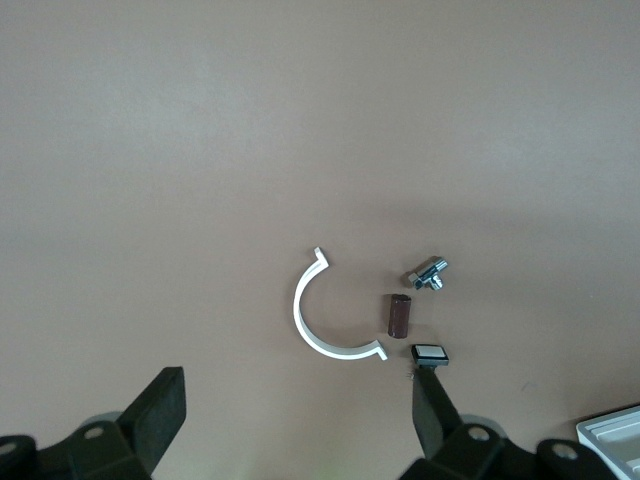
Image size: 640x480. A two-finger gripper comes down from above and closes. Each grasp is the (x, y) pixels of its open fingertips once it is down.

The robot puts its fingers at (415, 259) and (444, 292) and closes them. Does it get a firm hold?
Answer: Yes

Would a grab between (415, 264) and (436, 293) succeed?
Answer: Yes

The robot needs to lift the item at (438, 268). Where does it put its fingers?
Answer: [[419, 261], [441, 290]]

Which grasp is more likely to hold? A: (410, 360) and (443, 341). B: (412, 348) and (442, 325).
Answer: A

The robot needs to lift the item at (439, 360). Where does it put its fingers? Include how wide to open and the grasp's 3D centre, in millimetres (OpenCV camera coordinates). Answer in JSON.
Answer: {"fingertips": [[399, 358], [455, 348]], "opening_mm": 89, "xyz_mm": [163, 170, 603]}

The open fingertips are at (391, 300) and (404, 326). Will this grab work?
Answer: No

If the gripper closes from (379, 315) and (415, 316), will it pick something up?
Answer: Yes

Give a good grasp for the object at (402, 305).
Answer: [[382, 313], [413, 314]]

